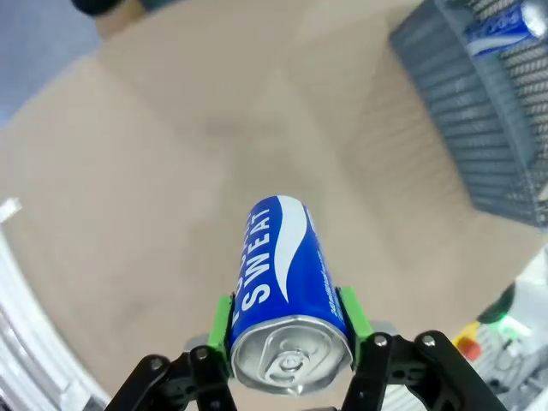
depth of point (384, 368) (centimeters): 8.7
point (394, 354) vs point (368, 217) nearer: point (394, 354)
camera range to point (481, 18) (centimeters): 32.1
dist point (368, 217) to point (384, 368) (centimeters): 27.9
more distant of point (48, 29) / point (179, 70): point (48, 29)
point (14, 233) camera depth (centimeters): 28.9
